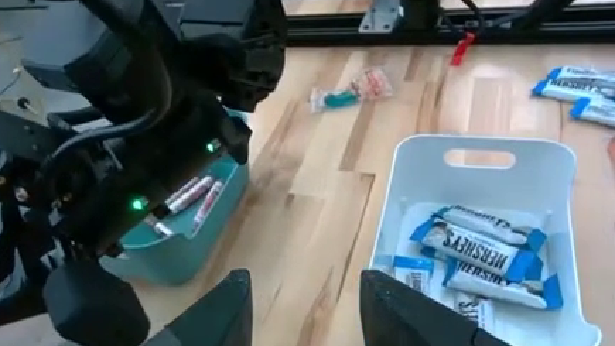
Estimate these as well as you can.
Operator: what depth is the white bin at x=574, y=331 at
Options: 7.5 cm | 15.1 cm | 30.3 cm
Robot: 30.3 cm
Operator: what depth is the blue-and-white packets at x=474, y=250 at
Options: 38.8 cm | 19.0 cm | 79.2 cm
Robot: 38.8 cm
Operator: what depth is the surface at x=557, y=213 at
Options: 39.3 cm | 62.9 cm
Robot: 39.3 cm
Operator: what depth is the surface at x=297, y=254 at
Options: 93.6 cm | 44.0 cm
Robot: 44.0 cm
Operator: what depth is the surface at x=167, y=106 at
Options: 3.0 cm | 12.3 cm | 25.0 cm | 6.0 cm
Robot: 25.0 cm
